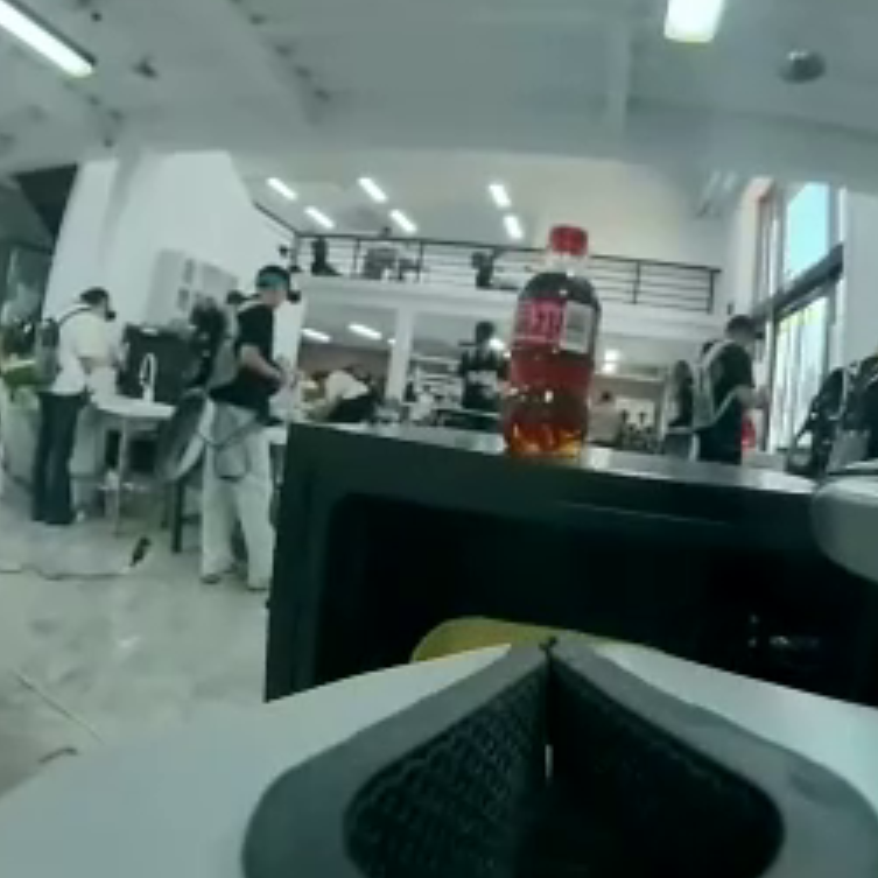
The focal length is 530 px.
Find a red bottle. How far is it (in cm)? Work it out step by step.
Location: (554, 327)
Opposite edges: (512, 336), (595, 347)
Span in pixels = sqrt((595 - 512)**2 + (347 - 336)**2) = 84 px
True span ~ 5.5 cm
Distance = focal length * true span / span in pixels = 530 * 5.5 / 84 = 34.7 cm
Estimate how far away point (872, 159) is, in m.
2.582
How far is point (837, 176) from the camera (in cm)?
262.1
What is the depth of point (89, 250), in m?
3.361
